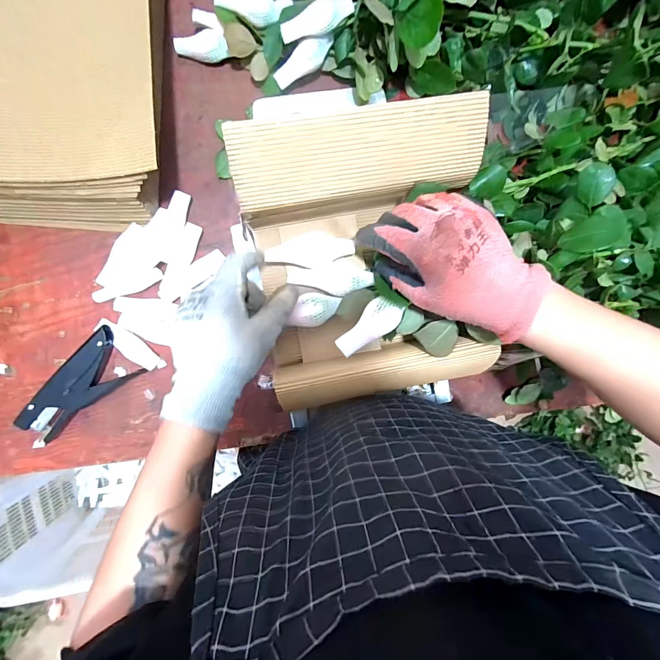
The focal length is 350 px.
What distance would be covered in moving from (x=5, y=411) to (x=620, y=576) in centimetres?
60.7

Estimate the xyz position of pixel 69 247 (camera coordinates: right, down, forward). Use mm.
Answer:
(-329, -103, 440)

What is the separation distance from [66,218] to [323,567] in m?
0.471

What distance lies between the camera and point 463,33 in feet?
1.464

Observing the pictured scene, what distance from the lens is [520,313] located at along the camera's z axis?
25.6cm

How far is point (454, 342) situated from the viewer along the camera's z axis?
318 millimetres

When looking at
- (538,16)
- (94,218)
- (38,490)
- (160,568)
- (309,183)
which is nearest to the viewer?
(160,568)

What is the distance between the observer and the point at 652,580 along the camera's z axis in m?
0.145

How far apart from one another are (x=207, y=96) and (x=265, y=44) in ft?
0.323

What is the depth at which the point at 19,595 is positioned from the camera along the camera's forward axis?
3.210 feet

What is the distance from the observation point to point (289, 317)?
315mm

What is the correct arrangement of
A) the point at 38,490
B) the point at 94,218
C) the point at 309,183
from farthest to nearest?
1. the point at 38,490
2. the point at 94,218
3. the point at 309,183

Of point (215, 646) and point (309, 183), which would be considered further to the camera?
point (309, 183)

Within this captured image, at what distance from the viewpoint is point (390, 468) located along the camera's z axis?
0.718ft

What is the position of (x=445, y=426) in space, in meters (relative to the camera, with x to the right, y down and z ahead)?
(0.090, 0.075, 0.272)

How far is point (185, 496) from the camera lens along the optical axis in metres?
0.263

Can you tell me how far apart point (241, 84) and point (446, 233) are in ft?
1.263

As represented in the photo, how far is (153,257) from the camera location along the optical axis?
0.439m

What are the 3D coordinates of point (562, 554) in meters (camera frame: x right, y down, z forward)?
(0.103, 0.100, 0.155)

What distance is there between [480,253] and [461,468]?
0.497 feet

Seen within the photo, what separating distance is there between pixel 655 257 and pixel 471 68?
31.1 cm

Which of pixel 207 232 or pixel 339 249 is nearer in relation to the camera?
pixel 339 249

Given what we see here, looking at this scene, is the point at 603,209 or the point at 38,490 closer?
the point at 603,209
